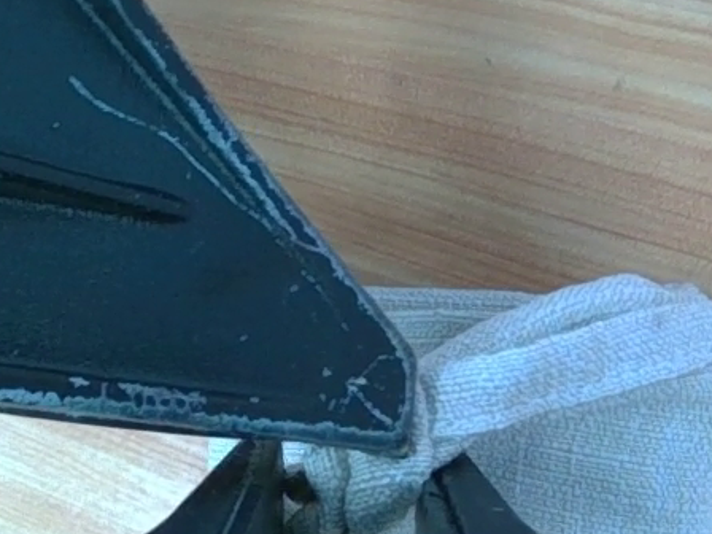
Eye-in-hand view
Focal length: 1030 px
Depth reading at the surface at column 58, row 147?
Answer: 0.112 meters
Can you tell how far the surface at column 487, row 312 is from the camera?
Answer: 0.179 meters
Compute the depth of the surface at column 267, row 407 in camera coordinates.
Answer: 0.115 meters
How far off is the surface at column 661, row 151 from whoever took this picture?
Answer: 0.183 meters
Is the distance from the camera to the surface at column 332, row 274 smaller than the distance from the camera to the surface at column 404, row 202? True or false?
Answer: True
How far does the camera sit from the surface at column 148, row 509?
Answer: 0.202 meters
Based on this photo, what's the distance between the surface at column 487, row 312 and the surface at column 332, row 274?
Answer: 0.064 meters
